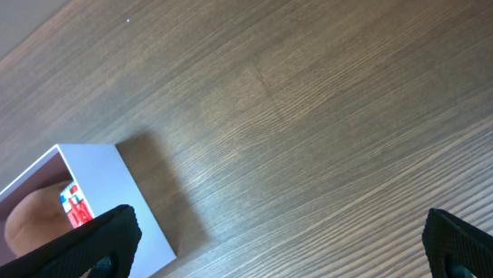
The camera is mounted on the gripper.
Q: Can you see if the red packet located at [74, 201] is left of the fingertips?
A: yes
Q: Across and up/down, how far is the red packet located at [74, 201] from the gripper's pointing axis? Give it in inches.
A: left: 10 / down: 7
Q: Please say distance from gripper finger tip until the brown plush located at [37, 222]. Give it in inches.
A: 16
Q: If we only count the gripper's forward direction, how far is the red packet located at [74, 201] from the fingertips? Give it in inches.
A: 8
